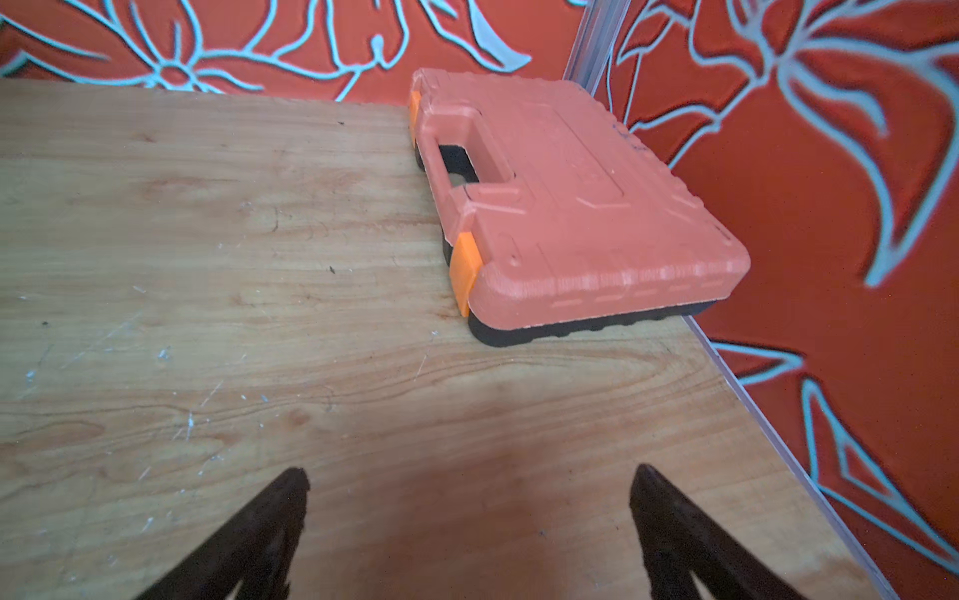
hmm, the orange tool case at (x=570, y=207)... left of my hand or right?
right
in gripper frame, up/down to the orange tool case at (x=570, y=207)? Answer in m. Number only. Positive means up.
+0.037
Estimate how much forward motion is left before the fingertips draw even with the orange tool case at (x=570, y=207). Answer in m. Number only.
0.158
